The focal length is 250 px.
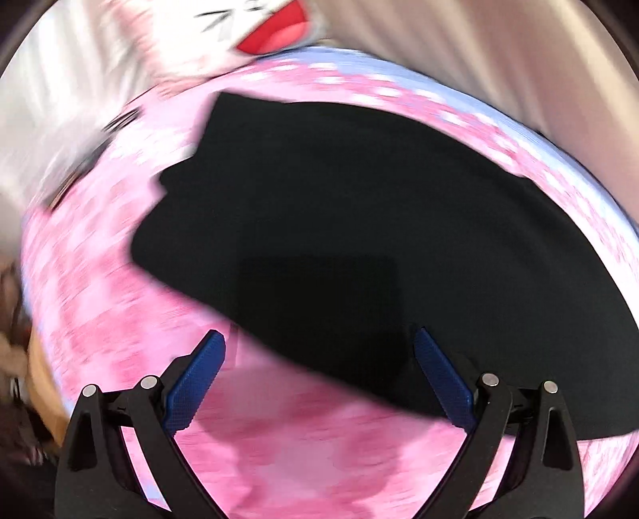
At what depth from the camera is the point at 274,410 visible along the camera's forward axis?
101 millimetres

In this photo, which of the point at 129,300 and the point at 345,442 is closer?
the point at 345,442

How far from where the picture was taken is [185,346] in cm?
11.3

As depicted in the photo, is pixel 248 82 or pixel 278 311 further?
pixel 248 82

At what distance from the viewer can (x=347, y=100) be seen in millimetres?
251

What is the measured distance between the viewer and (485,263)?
134mm

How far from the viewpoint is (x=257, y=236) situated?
0.471 feet

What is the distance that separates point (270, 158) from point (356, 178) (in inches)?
2.56

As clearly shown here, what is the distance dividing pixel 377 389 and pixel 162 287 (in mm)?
134

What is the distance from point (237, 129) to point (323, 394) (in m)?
0.21

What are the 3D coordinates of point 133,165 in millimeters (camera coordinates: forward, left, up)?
(191, 194, 100)

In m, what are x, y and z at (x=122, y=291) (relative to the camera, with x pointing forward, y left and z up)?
(0.124, 0.130, -0.021)

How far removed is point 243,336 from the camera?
118 mm

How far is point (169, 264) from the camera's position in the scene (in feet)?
0.44

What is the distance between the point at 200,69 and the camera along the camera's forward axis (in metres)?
0.30

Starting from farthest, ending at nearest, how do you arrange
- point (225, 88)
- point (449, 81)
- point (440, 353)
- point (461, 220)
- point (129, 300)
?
1. point (449, 81)
2. point (225, 88)
3. point (461, 220)
4. point (129, 300)
5. point (440, 353)

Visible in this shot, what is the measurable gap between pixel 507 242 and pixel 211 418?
0.22 m

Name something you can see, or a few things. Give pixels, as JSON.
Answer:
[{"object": "pink floral bedspread", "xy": [100, 287]}]
